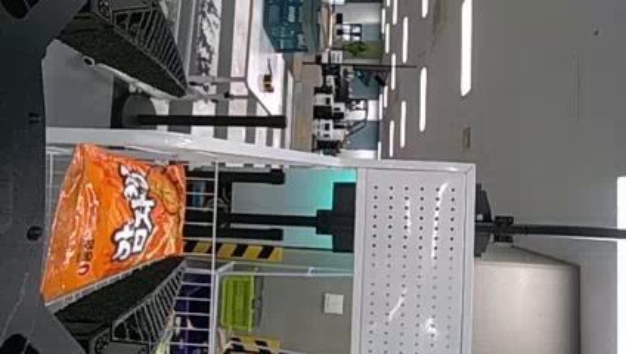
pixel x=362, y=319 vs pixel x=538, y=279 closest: pixel x=362, y=319
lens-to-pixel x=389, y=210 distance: 0.52 m
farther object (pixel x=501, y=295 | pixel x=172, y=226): pixel x=501, y=295
